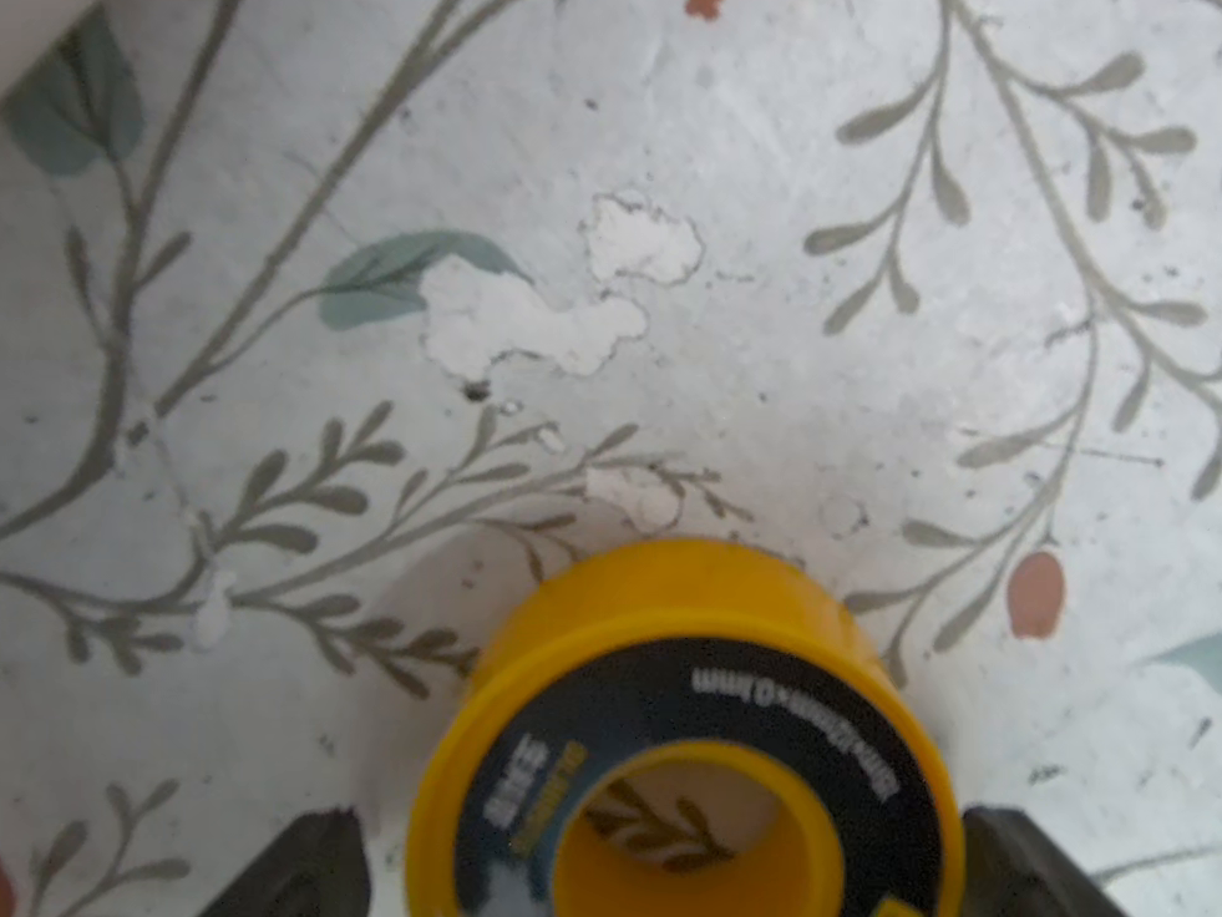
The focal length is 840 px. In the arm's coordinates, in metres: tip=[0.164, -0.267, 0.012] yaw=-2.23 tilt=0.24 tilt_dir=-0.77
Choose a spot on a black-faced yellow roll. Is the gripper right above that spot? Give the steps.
Black-faced yellow roll: at (688, 834)
Going straight down, the gripper lands at: (681, 815)
Error right in the image ~ 0.000 m
Error up in the image ~ -0.002 m
Image right, in the arm's axes = (cos(yaw), sin(yaw)) = (cos(-2.23), sin(-2.23)) = (-0.612, -0.790)
Image up, in the arm's axes = (-sin(yaw), cos(yaw)) = (0.790, -0.612)
Move = error right * image right + error up * image up = 0.000 * (-0.612, -0.790) + (-0.002) * (0.790, -0.612) = (-0.002, 0.001) m
Target = tip + move = (0.164, -0.267) + (-0.002, 0.001) = (0.162, -0.266) m
Length of the move = sqrt((-0.002)**2 + 0.001**2) = 0.002 m
Lined up (within 0.02 m)? 0.002 < 0.02, so yes
